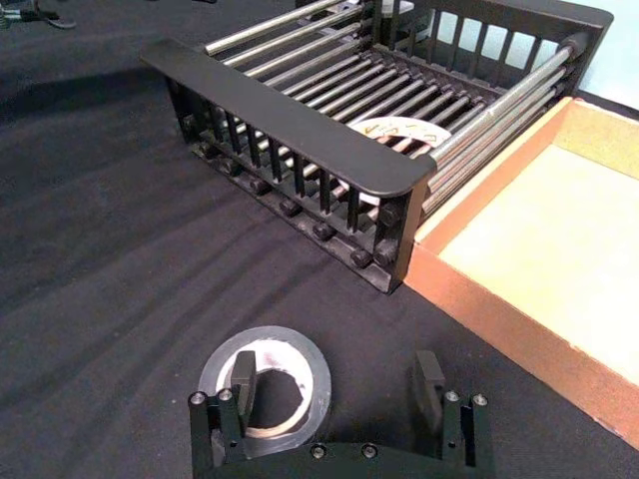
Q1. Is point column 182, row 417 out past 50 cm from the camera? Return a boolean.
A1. False

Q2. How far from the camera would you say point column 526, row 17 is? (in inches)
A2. 11.5 in

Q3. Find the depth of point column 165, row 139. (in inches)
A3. 13.5 in

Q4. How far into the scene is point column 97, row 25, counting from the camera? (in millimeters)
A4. 529 mm

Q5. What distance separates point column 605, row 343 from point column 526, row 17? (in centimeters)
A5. 24.0 cm

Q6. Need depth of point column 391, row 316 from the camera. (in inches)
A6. 8.7 in

